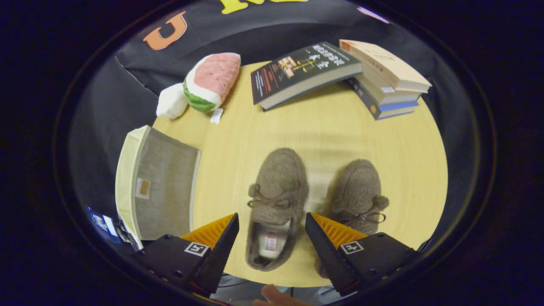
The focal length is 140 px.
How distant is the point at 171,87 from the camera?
34.7cm

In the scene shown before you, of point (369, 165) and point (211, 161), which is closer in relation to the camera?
point (369, 165)

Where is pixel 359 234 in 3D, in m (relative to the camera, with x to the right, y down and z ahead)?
(0.070, 0.076, 0.078)

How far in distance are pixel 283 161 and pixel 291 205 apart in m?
0.073

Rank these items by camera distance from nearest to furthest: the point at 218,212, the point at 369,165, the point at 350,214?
the point at 350,214
the point at 369,165
the point at 218,212

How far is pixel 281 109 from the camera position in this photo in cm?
31.8

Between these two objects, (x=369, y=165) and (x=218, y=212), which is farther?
(x=218, y=212)

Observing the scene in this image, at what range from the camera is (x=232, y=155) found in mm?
298

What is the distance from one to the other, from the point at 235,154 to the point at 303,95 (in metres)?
0.241

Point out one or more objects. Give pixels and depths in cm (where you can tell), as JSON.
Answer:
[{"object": "plush toy", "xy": [208, 82], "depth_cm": 27.8}, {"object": "closed box", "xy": [159, 187]}, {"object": "bench", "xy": [323, 136], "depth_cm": 27.0}, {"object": "books", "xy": [339, 72], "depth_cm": 21.3}]

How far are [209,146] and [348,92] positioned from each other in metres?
0.407

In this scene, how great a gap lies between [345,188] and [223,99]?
37.4 cm

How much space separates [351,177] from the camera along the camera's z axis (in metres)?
0.174

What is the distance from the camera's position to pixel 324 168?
245mm

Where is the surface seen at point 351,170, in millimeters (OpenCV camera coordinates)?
(113, 26, 181)

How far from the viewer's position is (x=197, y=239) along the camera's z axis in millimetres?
73

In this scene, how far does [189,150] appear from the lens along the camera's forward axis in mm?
288

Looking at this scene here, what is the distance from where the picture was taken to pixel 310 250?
187mm
